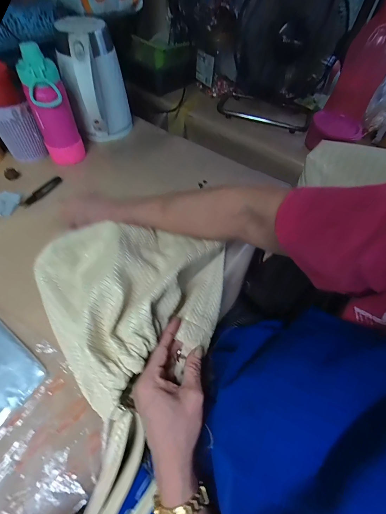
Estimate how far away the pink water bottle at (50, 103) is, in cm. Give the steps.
Edges: (25, 42), (73, 164)
True size ≈ 26.8 cm
Apparent size = √((73 − 25)² + (164 − 42)²) = 131 px
Focal length ≈ 250 px
Depth = focal length × true size / apparent size = 250 × 26.8 / 131 = 51.1 cm
